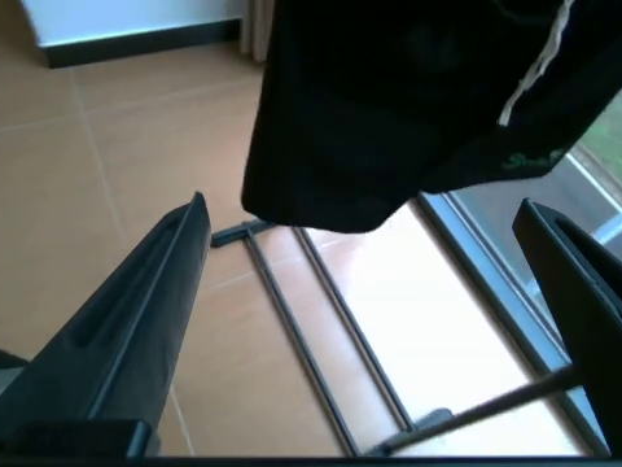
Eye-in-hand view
Between the spot at column 75, row 69 and the spot at column 555, row 410, the greater distance from the camera belongs to the spot at column 75, row 69.
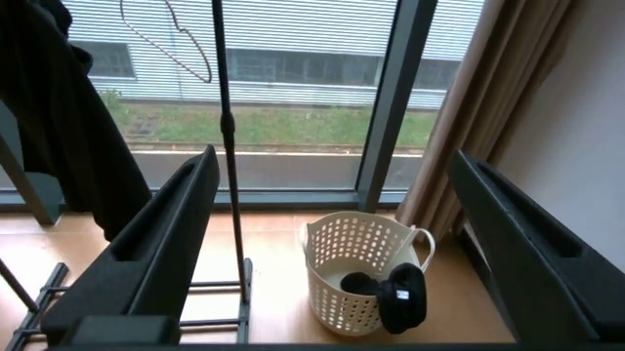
Between the spot at column 54, row 213 and the spot at column 458, row 322, the greater distance from the camera belongs to the spot at column 54, row 213.
